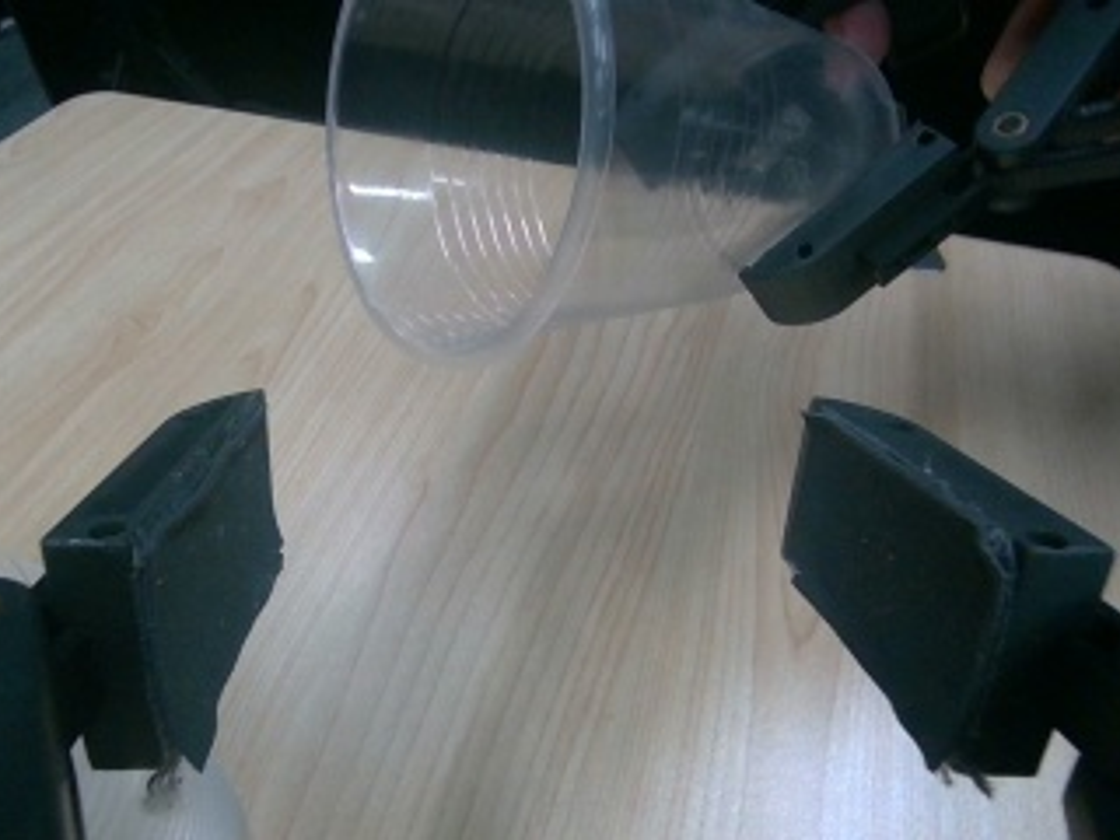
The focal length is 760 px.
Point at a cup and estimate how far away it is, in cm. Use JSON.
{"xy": [582, 218], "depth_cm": 9.4}
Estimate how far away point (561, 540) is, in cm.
25.2
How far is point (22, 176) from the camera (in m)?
0.428
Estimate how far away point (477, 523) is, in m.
0.258
